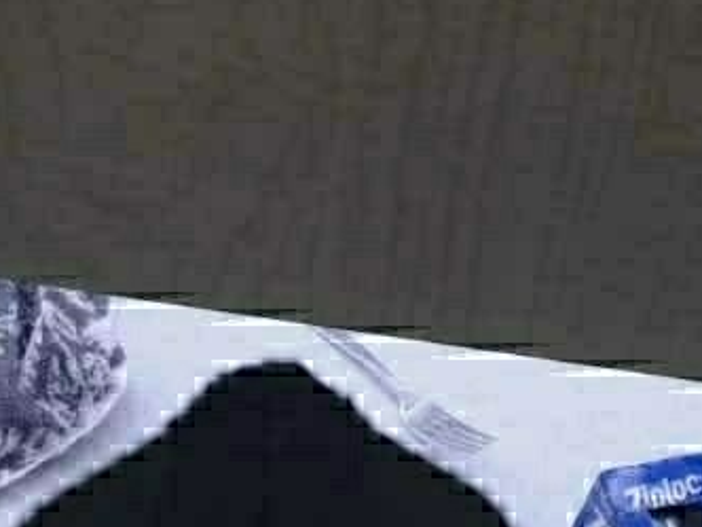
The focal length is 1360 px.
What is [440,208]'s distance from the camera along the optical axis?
1.147 ft

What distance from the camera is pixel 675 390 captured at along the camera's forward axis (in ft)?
2.551

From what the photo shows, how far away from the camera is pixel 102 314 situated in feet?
2.391

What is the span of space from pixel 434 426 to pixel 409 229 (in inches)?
15.84

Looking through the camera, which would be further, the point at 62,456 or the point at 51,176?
the point at 62,456

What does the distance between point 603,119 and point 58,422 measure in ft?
1.455

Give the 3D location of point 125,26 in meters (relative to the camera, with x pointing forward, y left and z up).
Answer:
(0.320, 0.053, 0.055)

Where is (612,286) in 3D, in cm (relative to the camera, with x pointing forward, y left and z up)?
(36.2, -6.9, -0.6)

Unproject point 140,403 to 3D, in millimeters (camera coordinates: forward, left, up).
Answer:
(737, 114, -76)

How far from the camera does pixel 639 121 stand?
1.064ft

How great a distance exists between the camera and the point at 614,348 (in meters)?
0.379

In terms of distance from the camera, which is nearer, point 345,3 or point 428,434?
point 345,3

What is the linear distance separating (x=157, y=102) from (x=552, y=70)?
9.6 centimetres

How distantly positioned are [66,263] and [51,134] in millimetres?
47

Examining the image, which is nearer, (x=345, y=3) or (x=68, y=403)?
(x=345, y=3)

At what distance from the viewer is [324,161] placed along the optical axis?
342mm

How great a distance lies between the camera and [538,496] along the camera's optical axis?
0.720 m

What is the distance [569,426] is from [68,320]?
0.918 feet

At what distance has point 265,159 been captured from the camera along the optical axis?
0.344 m

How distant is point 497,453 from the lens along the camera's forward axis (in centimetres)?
73.7
